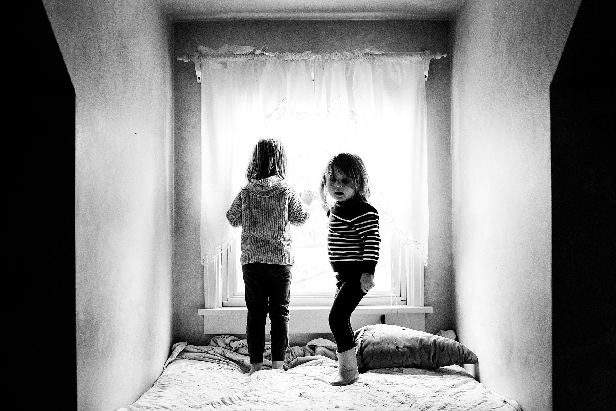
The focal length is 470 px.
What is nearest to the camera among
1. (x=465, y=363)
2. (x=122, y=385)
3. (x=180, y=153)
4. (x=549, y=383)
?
(x=549, y=383)

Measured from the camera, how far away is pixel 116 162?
1.88 meters

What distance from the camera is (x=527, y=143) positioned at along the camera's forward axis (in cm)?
176

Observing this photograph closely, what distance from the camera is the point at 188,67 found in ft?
9.09

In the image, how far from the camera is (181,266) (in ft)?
9.04

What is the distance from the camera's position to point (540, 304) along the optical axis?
1.66 m

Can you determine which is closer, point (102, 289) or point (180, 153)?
point (102, 289)

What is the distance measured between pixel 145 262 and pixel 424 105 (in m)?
1.72

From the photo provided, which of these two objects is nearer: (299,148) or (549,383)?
(549,383)

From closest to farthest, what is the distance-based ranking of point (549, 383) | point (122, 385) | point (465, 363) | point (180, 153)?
point (549, 383)
point (122, 385)
point (465, 363)
point (180, 153)

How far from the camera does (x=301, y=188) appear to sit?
269cm

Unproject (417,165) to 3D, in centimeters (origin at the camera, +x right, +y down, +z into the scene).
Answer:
(62, -23, 264)

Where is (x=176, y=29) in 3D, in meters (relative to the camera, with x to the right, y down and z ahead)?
(-0.78, -1.05, 2.78)

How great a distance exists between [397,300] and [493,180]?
100cm

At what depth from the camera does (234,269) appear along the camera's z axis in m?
2.79

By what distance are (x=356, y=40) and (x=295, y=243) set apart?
1251 mm

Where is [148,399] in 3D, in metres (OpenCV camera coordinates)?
(-0.68, 0.83, 2.00)

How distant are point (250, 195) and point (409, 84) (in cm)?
112

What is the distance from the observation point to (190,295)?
109 inches

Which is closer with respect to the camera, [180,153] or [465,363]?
[465,363]

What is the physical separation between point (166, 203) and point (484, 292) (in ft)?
5.67

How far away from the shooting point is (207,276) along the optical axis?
2727mm

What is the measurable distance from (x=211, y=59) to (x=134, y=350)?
1.60m
